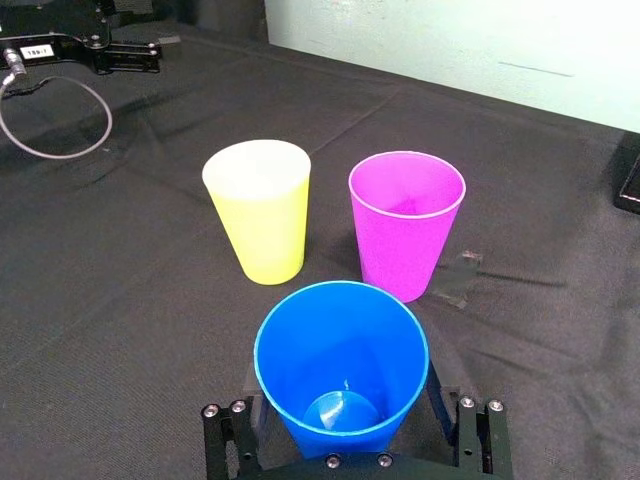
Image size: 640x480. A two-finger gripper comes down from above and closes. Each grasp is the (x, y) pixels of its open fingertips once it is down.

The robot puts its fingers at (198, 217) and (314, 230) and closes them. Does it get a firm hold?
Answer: Yes

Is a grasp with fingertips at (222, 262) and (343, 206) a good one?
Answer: No

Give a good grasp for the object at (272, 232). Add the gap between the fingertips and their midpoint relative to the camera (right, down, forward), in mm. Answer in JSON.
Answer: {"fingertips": [[195, 217], [327, 196]], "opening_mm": 84, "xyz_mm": [-39, -25, 251]}

